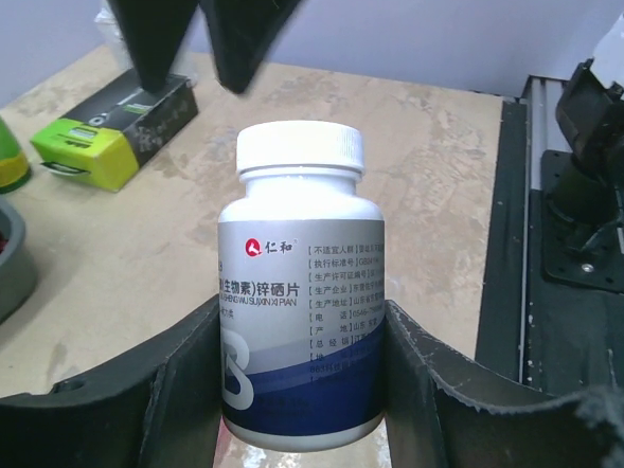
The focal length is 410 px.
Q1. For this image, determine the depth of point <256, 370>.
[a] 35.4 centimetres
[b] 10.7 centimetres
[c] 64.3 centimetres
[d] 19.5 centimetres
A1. [b] 10.7 centimetres

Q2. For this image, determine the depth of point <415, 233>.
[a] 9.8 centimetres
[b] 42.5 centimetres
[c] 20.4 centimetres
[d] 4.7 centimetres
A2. [b] 42.5 centimetres

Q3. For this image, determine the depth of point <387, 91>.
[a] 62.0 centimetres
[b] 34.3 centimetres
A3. [a] 62.0 centimetres

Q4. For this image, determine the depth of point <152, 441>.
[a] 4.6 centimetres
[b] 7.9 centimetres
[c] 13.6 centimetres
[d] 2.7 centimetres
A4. [b] 7.9 centimetres

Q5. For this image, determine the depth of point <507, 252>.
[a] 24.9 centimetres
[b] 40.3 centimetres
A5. [b] 40.3 centimetres

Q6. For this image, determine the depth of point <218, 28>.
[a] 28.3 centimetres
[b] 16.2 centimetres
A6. [b] 16.2 centimetres

